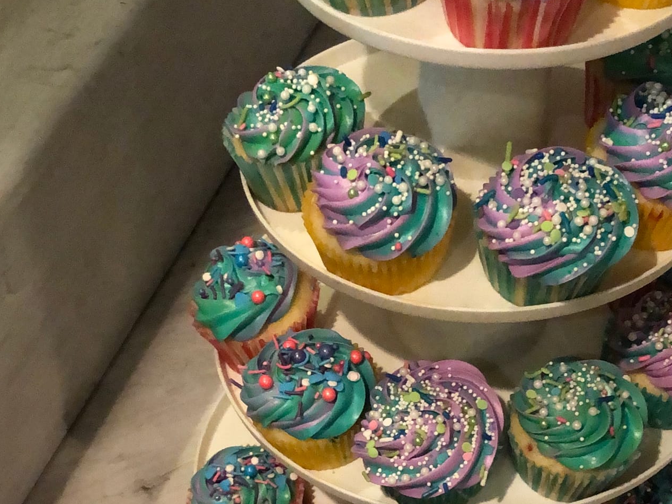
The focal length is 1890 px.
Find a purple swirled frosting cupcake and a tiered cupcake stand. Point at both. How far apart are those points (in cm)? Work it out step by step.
Purple swirled frosting cupcake: pixel (430, 434), depth ≈ 88.4 cm
Tiered cupcake stand: pixel (462, 289), depth ≈ 86.3 cm
Difference in the image plane ≈ 6.7 cm
Depth difference = 88.4 − 86.3 = 2.1 cm
Total distance = √(difference in the image plane² + depth difference²) = √(6.7² + 2.1²) = 7.0 cm
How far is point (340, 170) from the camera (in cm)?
84.1
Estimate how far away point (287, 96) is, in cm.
88.8
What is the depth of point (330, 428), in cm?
92.5
